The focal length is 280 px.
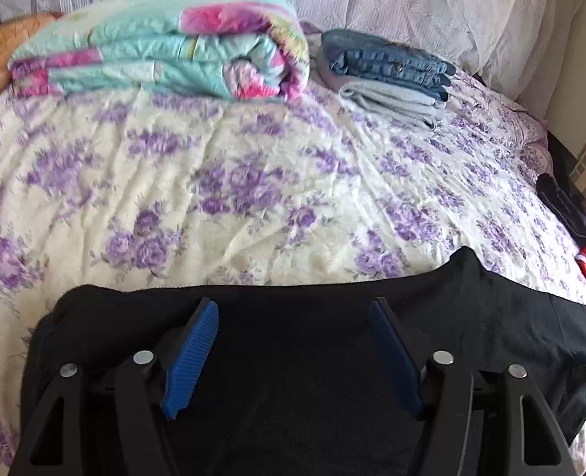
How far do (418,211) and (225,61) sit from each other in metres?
0.265

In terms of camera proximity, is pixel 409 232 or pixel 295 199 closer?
pixel 295 199

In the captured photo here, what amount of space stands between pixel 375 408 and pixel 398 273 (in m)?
0.108

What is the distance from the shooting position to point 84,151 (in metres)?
0.173

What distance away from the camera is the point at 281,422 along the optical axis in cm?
9.0

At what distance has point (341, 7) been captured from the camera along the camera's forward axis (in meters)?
0.502

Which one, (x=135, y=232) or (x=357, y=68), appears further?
(x=357, y=68)

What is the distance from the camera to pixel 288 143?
24.1cm

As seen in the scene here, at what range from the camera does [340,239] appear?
0.183 m

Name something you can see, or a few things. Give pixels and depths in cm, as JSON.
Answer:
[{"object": "folded turquoise-and-pink floral quilt", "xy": [161, 56], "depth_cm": 23.9}, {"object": "bed", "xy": [251, 172], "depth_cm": 20.4}]

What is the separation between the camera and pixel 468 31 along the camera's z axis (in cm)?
48.0

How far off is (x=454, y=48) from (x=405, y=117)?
41.1 cm

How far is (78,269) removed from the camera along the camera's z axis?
121 millimetres

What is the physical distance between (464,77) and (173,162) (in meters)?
0.803

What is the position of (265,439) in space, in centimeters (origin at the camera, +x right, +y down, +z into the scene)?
(-1.0, 7.7, 8.4)

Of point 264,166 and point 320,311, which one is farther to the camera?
point 264,166

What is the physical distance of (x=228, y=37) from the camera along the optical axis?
240 millimetres

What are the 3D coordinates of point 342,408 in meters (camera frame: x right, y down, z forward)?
(0.021, 0.072, 0.099)
